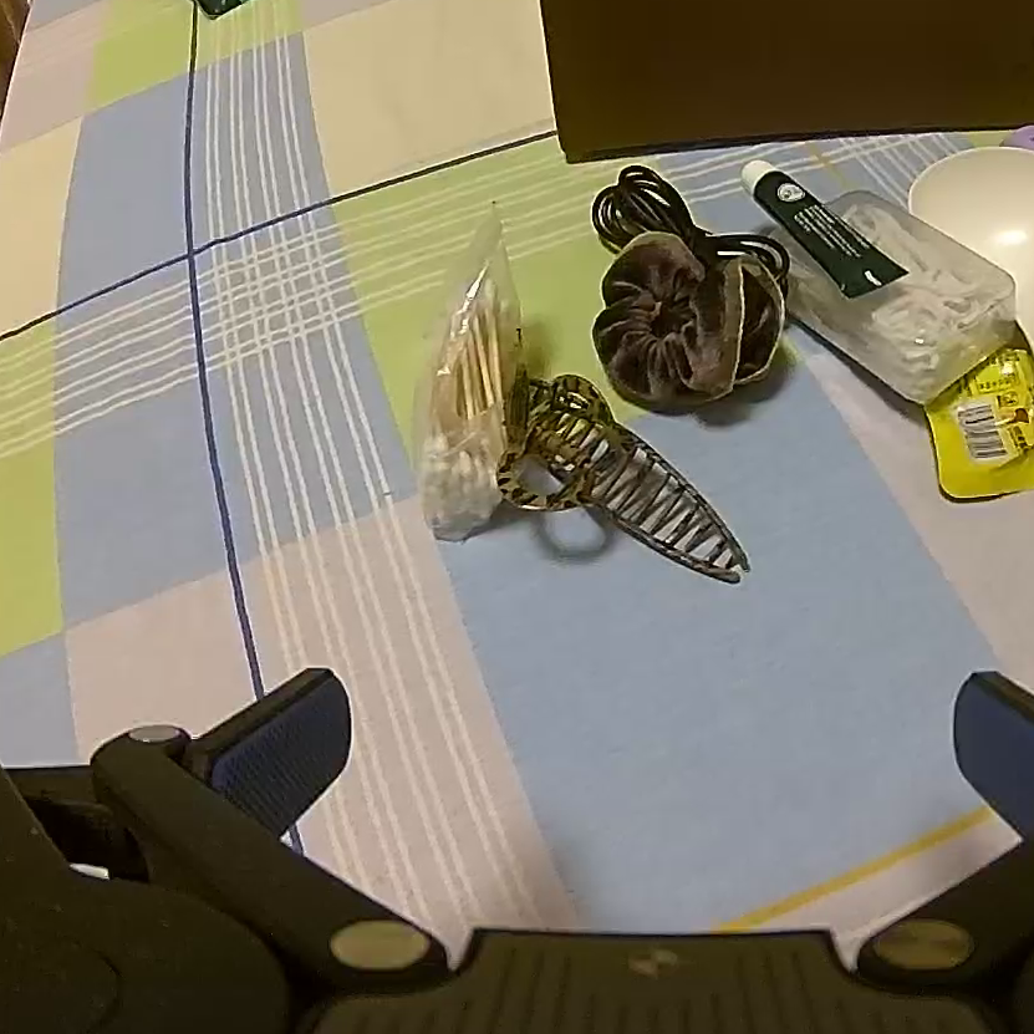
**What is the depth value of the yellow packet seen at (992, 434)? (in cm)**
Its depth is about 31.1 cm.

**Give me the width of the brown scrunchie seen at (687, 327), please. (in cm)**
My estimate is 6.1 cm.

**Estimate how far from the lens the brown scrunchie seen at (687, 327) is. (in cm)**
About 30.6 cm.

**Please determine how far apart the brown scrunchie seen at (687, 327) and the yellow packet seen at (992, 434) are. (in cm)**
roughly 11.3 cm

